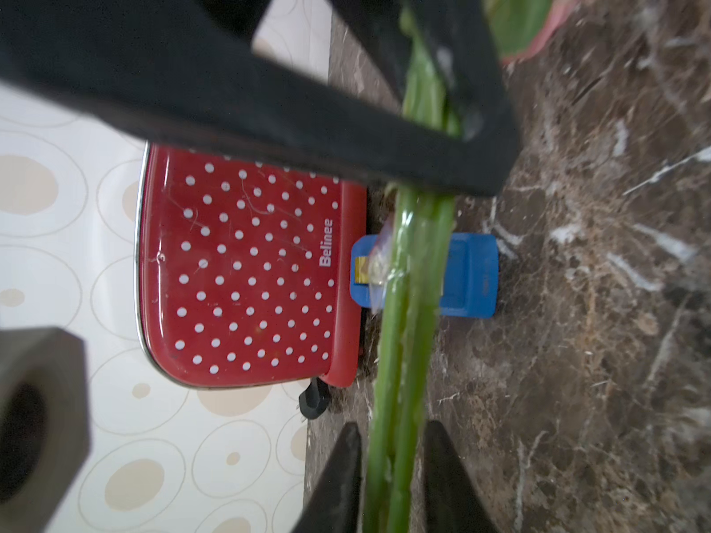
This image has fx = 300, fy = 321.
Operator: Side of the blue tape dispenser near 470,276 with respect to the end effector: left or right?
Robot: right
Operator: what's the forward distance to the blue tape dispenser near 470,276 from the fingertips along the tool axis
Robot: 95 millimeters
